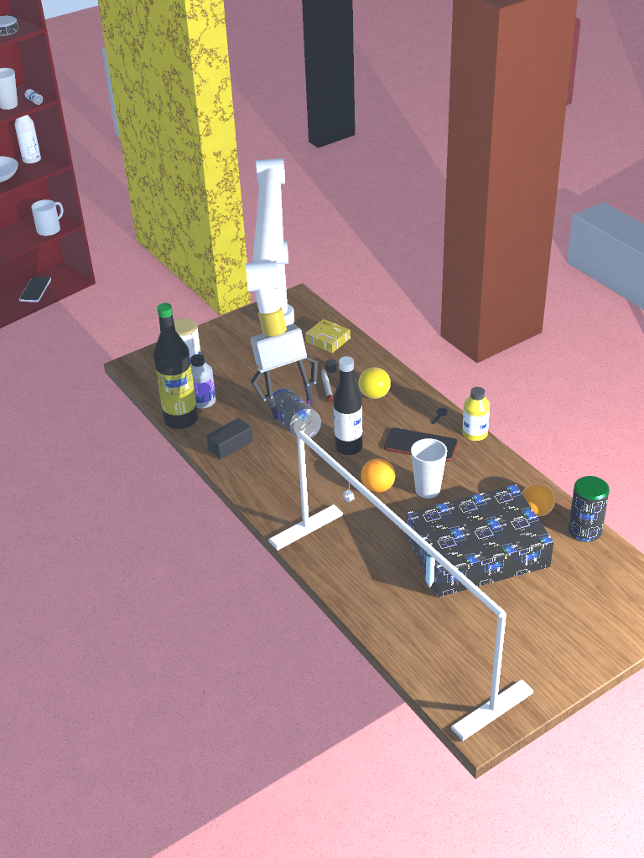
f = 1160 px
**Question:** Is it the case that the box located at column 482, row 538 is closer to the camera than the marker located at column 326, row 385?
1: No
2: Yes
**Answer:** 2

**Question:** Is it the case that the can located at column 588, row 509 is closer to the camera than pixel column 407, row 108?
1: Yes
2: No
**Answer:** 1

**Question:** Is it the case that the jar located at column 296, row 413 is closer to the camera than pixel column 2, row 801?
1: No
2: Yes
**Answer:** 2

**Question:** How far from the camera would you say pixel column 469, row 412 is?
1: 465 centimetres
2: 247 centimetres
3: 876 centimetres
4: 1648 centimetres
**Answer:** 2

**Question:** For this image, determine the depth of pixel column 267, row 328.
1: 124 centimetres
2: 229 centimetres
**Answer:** 2

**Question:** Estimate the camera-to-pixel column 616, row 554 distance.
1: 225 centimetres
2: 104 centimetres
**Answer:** 1

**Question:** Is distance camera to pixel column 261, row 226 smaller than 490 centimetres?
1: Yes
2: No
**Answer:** 1

